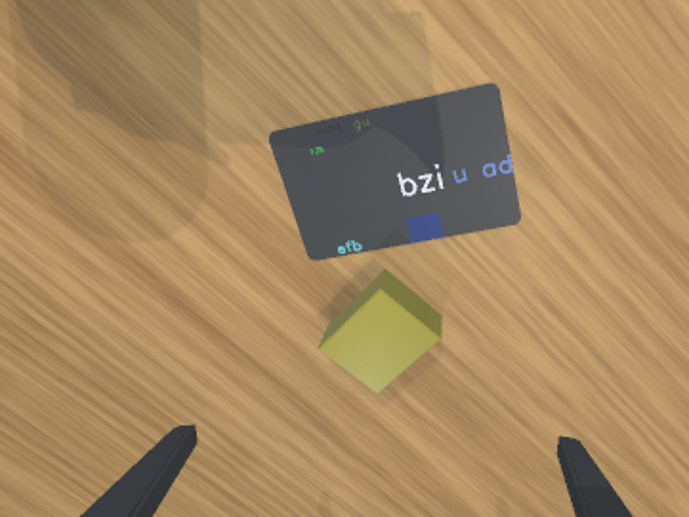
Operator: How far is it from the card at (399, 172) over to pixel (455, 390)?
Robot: Around 10.3 centimetres.
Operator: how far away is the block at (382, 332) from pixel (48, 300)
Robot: Around 15.1 centimetres.
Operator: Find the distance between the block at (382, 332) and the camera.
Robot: Around 18.8 centimetres.
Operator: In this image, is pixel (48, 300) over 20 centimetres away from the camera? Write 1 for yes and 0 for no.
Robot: 1
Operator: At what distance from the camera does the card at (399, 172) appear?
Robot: Around 17.4 centimetres.
